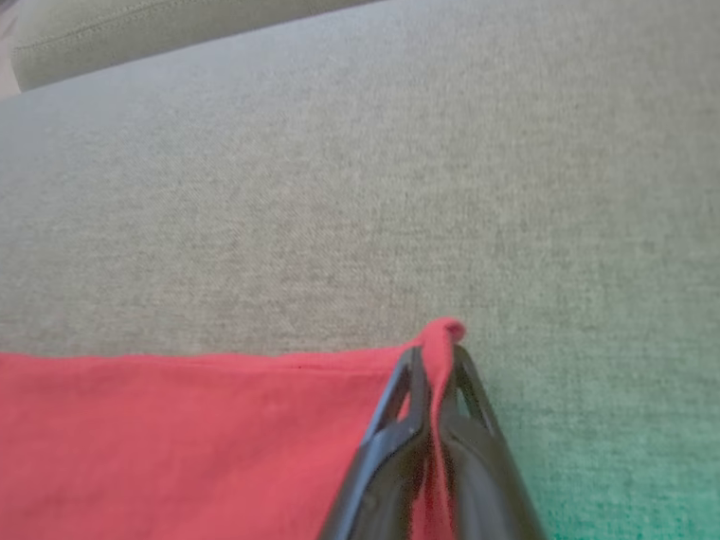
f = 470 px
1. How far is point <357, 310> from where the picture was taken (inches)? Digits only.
4.9
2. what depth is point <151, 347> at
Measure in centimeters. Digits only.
14.1
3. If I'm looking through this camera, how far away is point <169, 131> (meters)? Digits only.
0.210
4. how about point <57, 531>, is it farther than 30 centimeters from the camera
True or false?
false
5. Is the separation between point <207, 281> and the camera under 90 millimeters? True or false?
false
